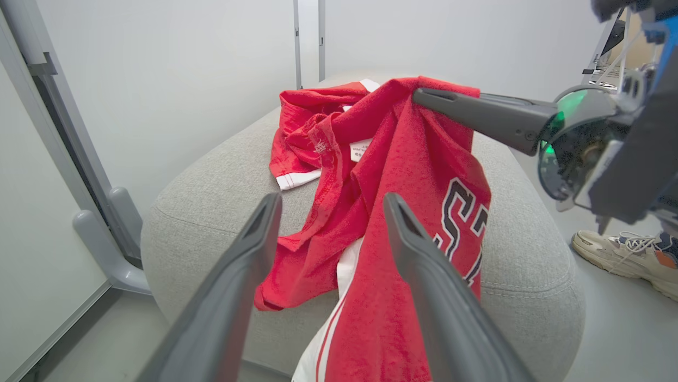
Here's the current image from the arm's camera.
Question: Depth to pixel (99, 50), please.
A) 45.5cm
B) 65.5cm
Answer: A

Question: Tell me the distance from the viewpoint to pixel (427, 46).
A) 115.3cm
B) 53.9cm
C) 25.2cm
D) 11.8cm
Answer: A

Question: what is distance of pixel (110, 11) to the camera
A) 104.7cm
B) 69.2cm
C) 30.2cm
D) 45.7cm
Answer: D

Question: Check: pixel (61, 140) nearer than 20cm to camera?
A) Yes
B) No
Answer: B

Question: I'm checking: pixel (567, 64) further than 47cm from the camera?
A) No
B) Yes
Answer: B

